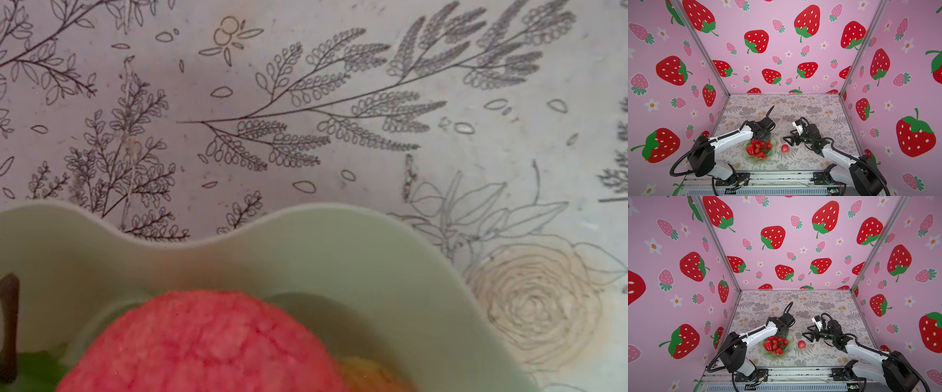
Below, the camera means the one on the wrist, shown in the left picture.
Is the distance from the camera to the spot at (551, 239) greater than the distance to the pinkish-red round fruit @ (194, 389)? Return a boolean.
true
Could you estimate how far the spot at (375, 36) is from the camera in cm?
Depth: 15.6 cm.
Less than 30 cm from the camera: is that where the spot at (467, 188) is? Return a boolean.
true
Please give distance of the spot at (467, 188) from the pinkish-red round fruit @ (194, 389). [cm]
Best guess: 11.4 cm.
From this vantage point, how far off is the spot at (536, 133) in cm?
That's 16.4 cm.
